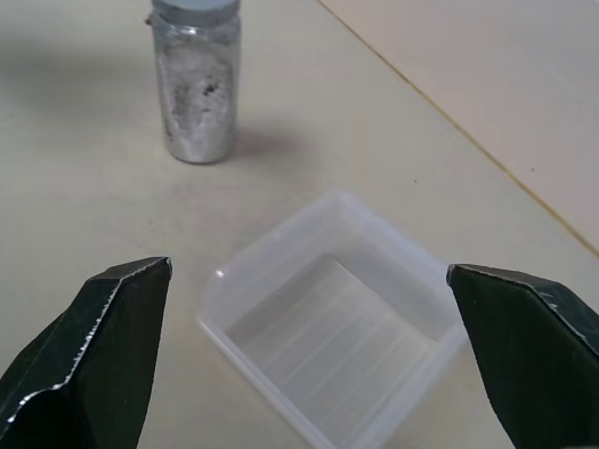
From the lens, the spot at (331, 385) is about 9 in away.
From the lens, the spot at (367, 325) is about 10 in away.
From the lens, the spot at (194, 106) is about 11 in away.
